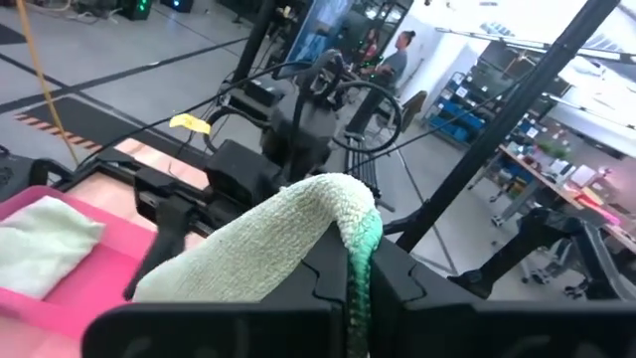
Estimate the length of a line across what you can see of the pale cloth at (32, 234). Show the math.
Actual span: about 12.2 cm
Edge pixels: (12, 214), (68, 271)
Span in the image = sqrt((68 - 12)^2 + (271 - 214)^2) = 80 px
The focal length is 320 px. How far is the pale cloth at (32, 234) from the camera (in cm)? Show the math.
Distance from the camera = focal length * actual span / span in the image = 320 * 12.2 / 80 = 48.8 cm
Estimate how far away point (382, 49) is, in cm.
490.8
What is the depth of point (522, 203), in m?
4.623
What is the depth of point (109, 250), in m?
0.572
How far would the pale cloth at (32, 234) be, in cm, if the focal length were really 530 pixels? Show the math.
Distance from the camera = focal length * actual span / span in the image = 530 * 12.2 / 80 = 80.8 cm
